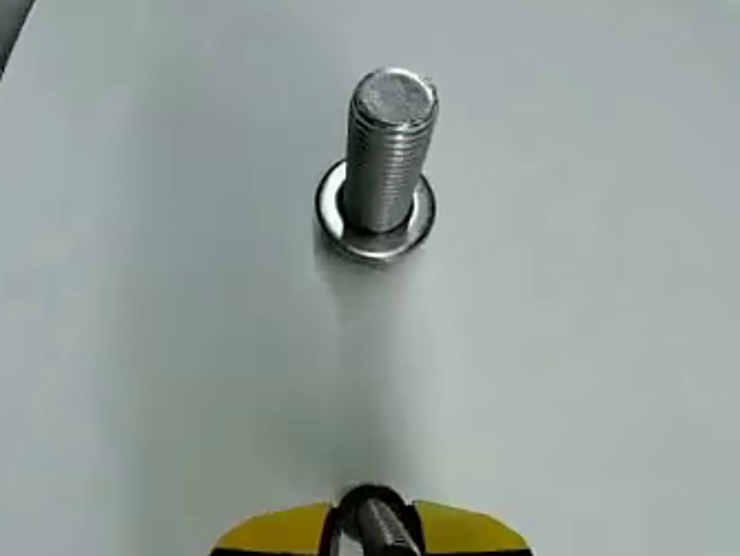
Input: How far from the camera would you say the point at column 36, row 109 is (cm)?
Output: about 16.9cm
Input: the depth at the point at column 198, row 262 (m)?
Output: about 0.151m
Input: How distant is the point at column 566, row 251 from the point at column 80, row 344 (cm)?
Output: about 17.7cm
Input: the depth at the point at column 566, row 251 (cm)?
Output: about 16.3cm
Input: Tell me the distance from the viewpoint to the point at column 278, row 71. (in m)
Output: about 0.181m
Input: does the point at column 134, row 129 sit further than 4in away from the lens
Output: yes
